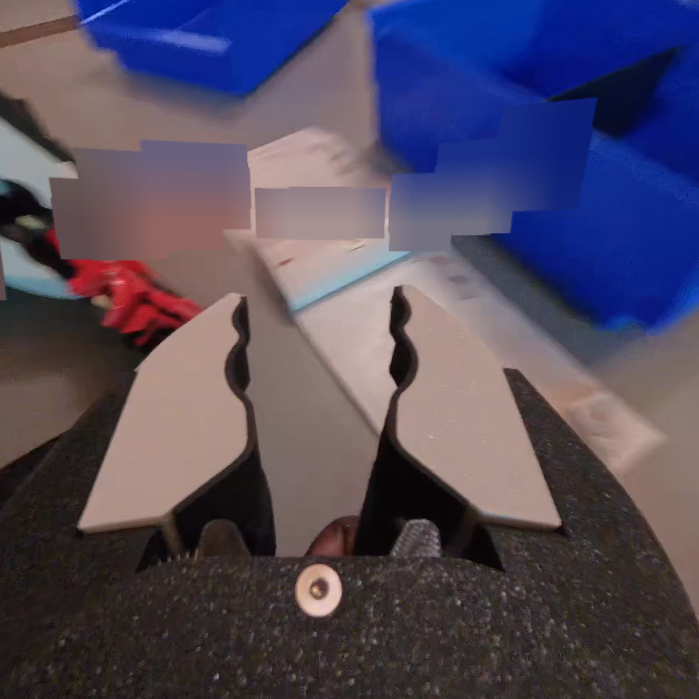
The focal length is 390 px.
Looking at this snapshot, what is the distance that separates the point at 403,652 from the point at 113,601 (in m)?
0.036

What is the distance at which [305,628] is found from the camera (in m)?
0.049

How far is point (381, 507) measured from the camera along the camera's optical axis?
20.4cm

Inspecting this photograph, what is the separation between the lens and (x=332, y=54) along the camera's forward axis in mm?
449

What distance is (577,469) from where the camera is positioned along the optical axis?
74 millimetres

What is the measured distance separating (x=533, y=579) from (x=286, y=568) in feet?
0.114

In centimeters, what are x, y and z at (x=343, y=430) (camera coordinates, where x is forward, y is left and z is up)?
(22.5, 0.5, -4.5)

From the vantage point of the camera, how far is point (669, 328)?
26.7 centimetres

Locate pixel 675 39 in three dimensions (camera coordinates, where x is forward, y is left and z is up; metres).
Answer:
(0.299, -0.249, 0.241)

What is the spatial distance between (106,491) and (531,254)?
0.919 ft

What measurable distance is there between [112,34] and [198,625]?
54.9 centimetres

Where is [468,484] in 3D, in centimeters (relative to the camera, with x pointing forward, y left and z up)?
(7.0, -2.0, -2.3)

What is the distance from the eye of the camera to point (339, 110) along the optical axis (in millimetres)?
390

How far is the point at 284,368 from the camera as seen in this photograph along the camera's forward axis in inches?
9.58

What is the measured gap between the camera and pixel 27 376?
0.233 m

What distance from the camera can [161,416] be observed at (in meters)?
0.078

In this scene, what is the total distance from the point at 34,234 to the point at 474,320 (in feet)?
0.926

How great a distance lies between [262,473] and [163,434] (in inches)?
5.61
